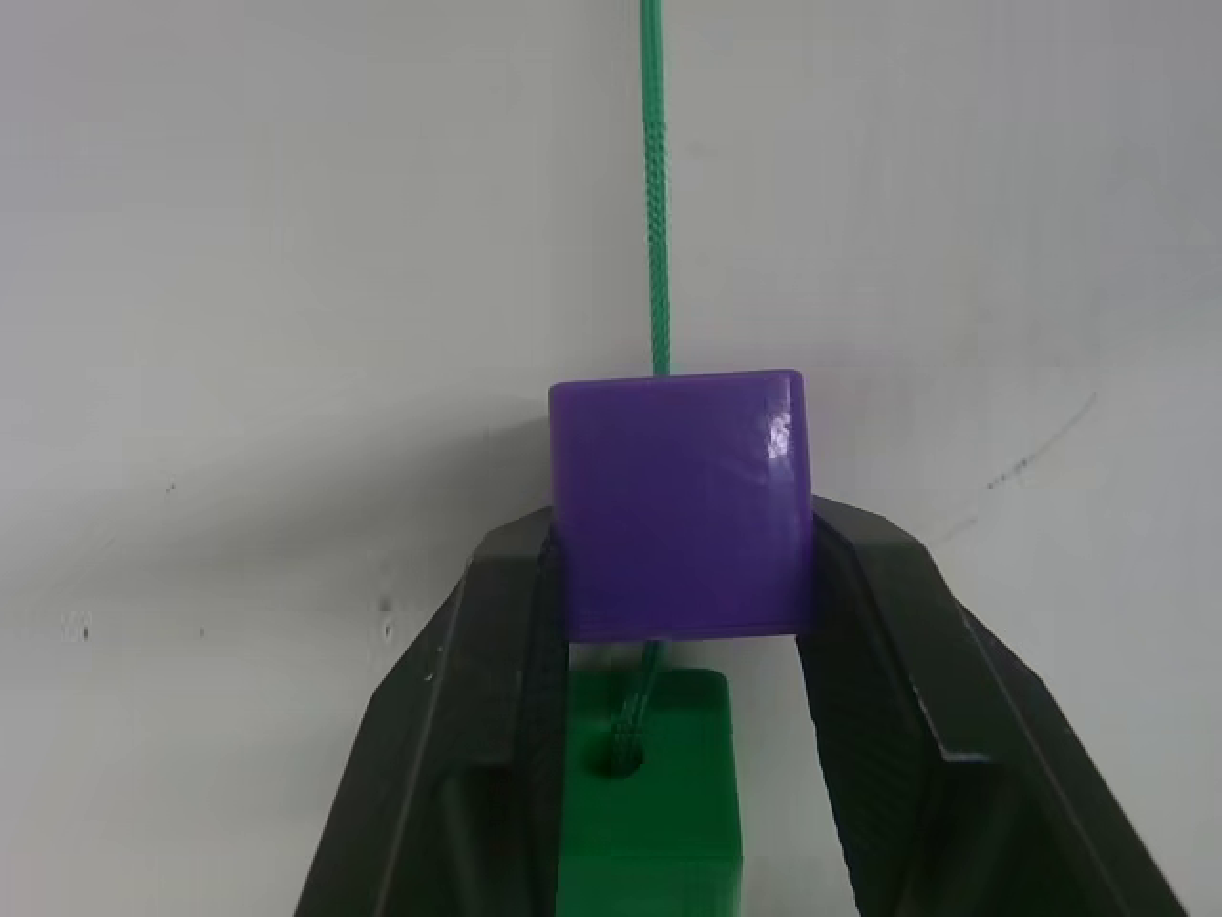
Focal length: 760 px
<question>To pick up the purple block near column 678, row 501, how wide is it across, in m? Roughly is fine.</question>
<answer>That'd be about 0.03 m.</answer>
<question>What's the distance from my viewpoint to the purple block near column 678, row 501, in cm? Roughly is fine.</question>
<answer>Somewhere near 8 cm.</answer>
